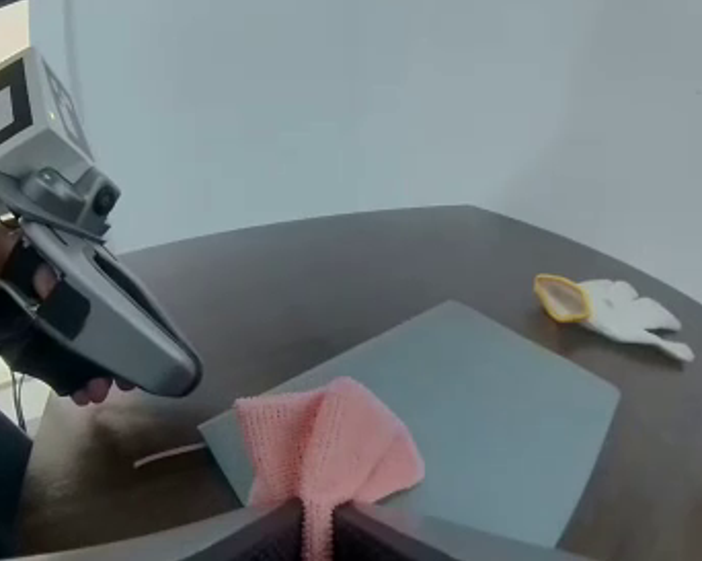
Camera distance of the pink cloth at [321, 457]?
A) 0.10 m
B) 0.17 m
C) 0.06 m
A

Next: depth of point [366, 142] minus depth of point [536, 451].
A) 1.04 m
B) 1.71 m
A

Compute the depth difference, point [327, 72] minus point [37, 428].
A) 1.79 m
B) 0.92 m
B

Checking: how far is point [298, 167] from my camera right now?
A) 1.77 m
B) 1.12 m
B

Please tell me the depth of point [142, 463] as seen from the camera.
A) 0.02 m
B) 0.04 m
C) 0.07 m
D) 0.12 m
D

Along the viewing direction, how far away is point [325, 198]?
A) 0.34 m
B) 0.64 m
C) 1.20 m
C

